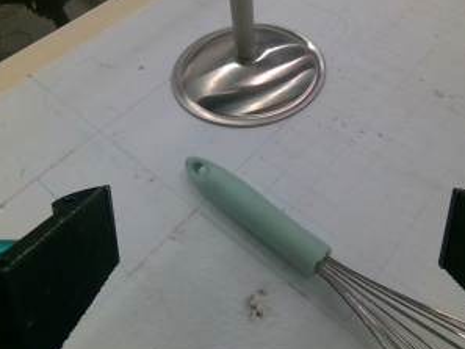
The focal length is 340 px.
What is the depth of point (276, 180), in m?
0.26
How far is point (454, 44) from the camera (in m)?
0.33
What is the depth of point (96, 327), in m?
0.21
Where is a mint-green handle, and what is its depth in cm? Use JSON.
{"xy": [229, 193], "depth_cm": 23.3}
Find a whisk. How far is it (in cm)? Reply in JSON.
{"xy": [428, 340], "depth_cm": 19.2}
